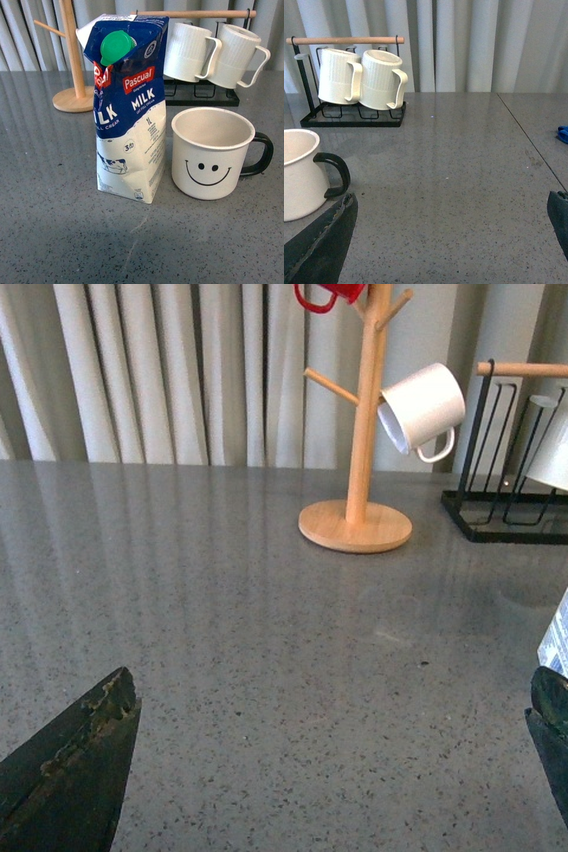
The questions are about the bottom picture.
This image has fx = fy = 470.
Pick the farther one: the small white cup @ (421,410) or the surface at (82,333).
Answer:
The surface at (82,333).
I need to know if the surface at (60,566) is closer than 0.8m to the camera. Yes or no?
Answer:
Yes.
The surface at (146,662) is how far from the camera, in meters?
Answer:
0.330m.
